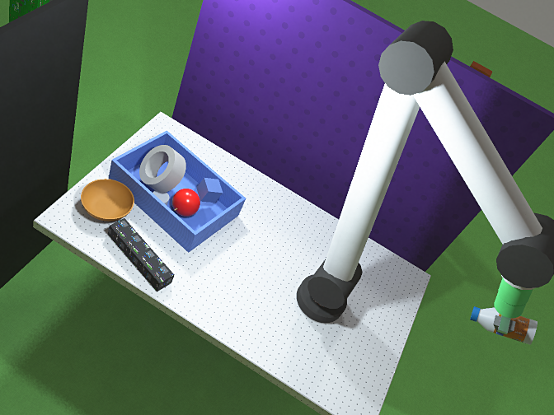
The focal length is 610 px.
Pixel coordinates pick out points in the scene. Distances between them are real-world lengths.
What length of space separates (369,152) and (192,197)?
53.5 centimetres

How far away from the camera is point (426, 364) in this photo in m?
2.654

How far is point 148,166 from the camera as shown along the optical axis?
5.165ft

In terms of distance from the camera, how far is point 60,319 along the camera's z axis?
2227 mm

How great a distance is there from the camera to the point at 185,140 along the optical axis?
5.806ft

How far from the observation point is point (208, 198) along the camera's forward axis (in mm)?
1563

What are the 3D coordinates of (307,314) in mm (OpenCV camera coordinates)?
(74, 266, 1505)

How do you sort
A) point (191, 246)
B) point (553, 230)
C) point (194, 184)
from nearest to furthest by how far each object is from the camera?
point (553, 230) < point (191, 246) < point (194, 184)

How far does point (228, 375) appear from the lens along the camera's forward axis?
2311mm

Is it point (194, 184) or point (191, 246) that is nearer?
point (191, 246)

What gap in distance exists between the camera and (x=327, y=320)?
1.504 meters

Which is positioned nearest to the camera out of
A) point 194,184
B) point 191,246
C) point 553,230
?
point 553,230

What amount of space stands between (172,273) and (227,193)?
30.3 centimetres

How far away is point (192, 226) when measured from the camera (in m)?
1.569

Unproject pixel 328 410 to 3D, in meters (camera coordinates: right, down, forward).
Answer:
(0.115, 0.456, 1.367)

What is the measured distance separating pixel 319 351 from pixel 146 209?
0.559m

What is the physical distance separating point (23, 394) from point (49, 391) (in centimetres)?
8.2

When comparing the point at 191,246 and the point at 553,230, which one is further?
the point at 191,246

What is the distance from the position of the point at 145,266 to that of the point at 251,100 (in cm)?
64.7

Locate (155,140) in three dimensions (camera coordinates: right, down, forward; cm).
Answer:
(-33.0, -18.2, 163.0)

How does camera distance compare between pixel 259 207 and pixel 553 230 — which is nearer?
pixel 553 230

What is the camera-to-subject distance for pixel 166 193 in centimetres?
158.5

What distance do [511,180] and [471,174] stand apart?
0.073 metres
